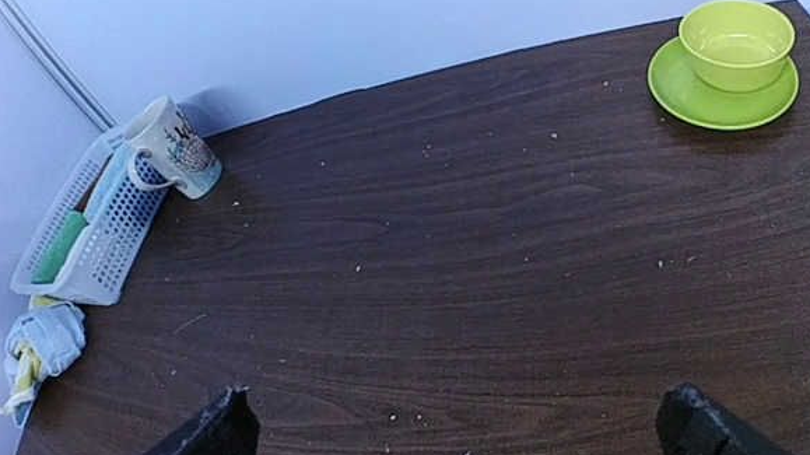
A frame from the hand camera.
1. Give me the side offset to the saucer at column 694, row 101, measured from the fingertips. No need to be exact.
22 centimeters right
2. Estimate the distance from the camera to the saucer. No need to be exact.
40 centimeters
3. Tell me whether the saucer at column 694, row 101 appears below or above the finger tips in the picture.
above
